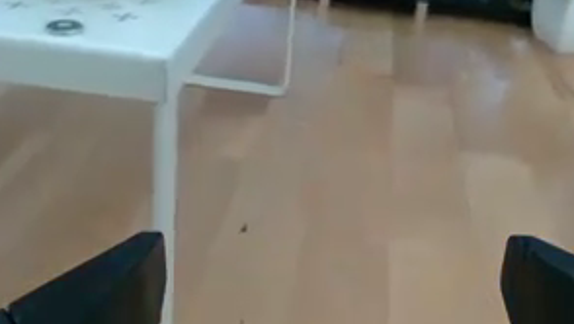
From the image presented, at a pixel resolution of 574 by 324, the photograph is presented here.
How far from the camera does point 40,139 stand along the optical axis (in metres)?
0.420

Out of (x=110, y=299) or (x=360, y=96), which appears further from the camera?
(x=360, y=96)

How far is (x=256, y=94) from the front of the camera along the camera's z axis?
0.502m

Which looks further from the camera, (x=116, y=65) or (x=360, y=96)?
(x=360, y=96)

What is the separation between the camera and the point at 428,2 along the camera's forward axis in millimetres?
711

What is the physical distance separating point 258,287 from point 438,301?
0.299 feet

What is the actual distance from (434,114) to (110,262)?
43.9cm

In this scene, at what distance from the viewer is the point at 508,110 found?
52.2 centimetres

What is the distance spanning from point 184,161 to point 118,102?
0.314ft

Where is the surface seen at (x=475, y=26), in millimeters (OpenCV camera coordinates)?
(208, -151, 701)

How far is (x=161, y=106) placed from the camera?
16.3 centimetres

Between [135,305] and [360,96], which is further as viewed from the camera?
[360,96]

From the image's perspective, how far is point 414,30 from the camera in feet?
2.199

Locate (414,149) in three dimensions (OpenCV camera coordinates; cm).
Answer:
(9.0, -0.9, 45.1)

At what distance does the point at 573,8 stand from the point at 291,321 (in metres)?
0.471

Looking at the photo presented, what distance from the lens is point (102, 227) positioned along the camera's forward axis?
348 mm

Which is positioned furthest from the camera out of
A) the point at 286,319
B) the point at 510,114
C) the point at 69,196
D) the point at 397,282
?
the point at 510,114

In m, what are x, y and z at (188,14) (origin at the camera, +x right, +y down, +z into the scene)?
(-0.029, -0.044, 0.186)

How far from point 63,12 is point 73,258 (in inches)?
7.15

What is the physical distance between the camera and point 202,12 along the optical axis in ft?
0.616

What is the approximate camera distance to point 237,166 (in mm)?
413

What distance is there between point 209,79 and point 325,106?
9.8 cm

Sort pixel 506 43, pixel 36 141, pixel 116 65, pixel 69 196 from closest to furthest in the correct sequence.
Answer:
pixel 116 65, pixel 69 196, pixel 36 141, pixel 506 43
